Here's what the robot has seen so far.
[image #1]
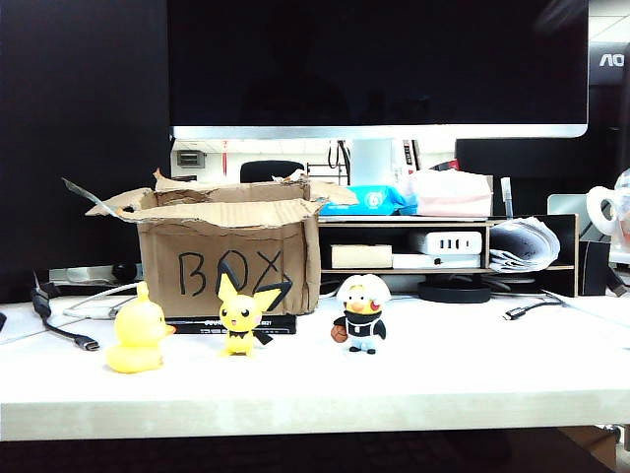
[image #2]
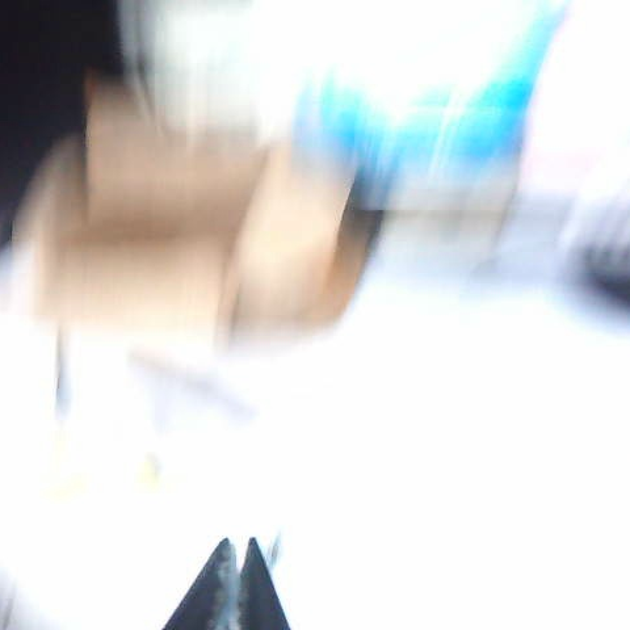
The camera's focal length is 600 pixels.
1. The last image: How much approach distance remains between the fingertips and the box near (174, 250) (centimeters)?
27.7 centimeters
